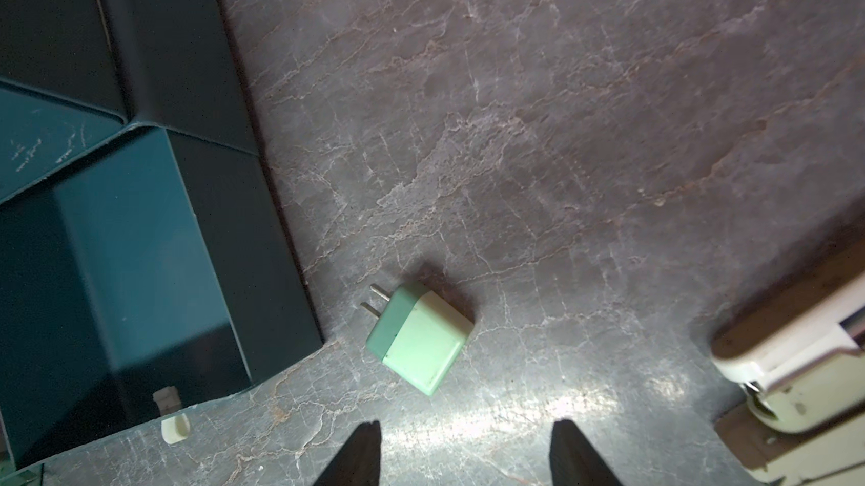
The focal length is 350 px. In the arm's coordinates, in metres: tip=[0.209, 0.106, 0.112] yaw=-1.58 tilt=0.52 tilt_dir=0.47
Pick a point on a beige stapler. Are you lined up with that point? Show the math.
Beige stapler: at (837, 339)
Going straight down, the gripper lands at: (510, 342)
Offset right in the image ~ 0.135 m
Offset up in the image ~ 0.017 m
Image right, in the arm's axes = (cos(yaw), sin(yaw)) = (cos(-1.58), sin(-1.58)) = (-0.009, -1.000)
Image up, in the arm's axes = (-sin(yaw), cos(yaw)) = (1.000, -0.009)
Move = offset right * image right + offset up * image up = 0.135 * (-0.009, -1.000) + 0.017 * (1.000, -0.009) = (0.016, -0.135) m
Target = tip + move = (0.209, 0.106) + (0.016, -0.135) = (0.225, -0.029) m
Distance to move = sqrt(0.016**2 + (-0.135)**2) = 0.136 m
Lined up (within 0.02 m)? 0.136 >= 0.02, so no
